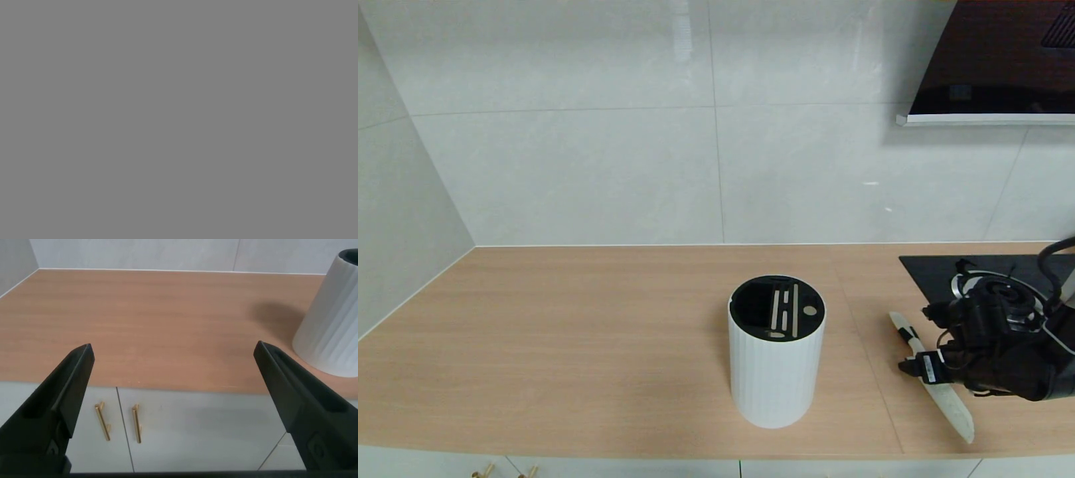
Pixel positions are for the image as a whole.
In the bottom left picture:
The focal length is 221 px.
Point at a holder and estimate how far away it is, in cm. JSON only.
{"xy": [340, 317], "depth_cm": 37.8}
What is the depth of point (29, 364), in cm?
45.4
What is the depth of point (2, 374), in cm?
43.5
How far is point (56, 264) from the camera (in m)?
0.888
